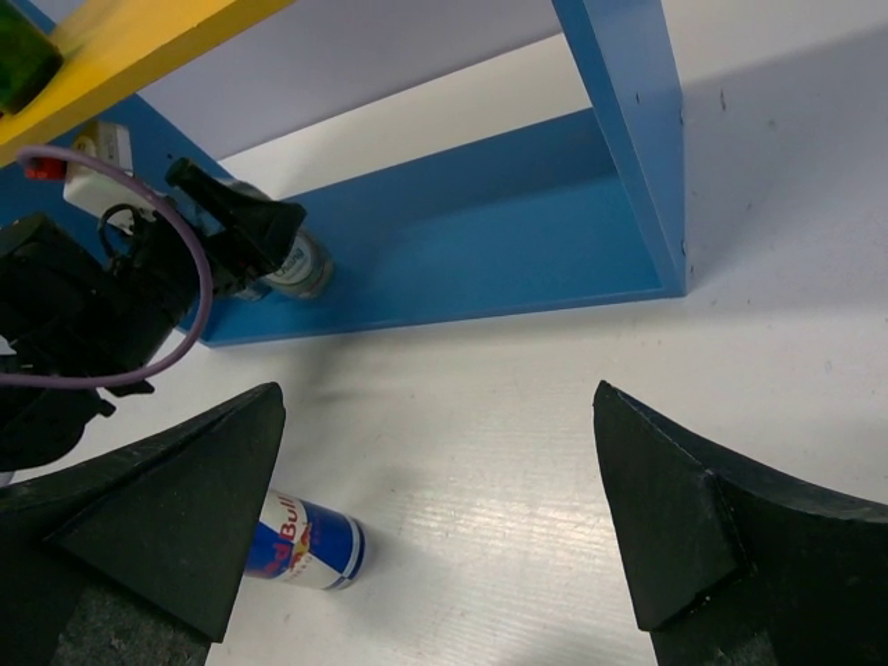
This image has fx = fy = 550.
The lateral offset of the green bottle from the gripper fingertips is 28 centimeters left.
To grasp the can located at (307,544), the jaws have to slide left.
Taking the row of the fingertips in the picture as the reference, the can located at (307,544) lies below it.
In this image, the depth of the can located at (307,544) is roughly 35 centimeters.
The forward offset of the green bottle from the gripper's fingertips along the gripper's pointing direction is 29 centimeters.
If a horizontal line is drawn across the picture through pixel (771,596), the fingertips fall above it.
